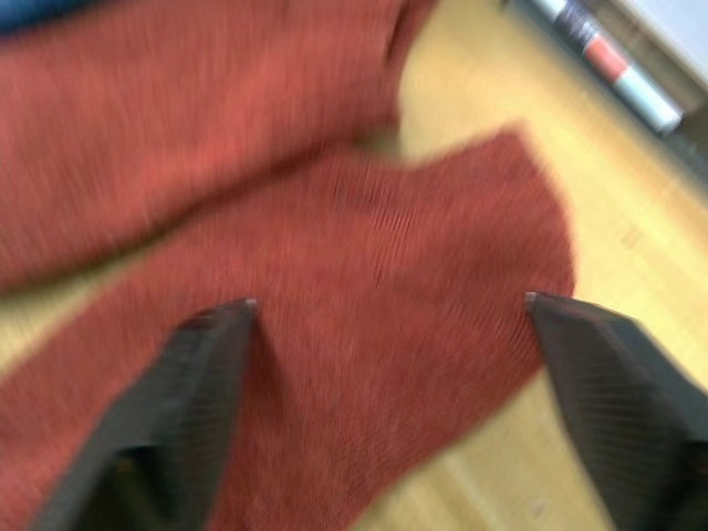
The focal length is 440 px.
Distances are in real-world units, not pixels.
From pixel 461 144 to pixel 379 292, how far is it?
0.06 m

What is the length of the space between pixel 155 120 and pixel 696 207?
169 mm

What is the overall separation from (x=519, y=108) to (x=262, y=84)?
85mm

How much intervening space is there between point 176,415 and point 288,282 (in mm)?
49

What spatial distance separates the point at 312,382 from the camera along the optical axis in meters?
0.10

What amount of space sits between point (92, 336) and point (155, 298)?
0.71 inches

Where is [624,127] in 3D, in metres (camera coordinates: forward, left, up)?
(0.144, -0.092, 0.046)

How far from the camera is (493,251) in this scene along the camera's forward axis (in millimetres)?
112

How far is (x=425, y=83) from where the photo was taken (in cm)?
14.3

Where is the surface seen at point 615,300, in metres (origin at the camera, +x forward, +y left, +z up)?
(0.123, -0.075, -0.011)

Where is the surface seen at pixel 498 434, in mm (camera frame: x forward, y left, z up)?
(106, -36, -42)

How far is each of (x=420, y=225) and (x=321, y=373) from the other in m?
0.05

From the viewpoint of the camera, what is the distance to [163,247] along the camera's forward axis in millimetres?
114

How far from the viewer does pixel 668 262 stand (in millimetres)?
130

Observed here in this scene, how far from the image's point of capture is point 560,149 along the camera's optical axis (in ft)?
0.45

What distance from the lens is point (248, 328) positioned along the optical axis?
9.5cm

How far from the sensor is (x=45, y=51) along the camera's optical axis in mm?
127

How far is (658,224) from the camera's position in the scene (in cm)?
13.3
